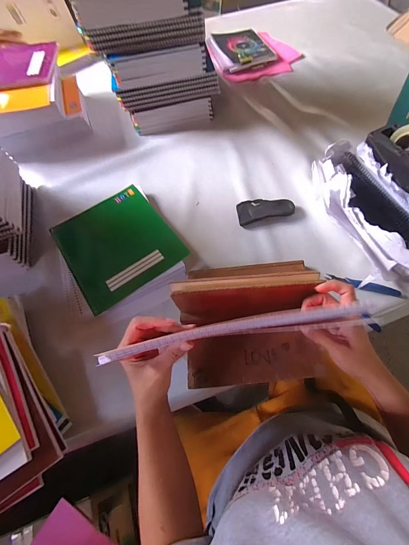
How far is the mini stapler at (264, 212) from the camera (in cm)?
55.7
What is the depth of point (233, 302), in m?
0.325
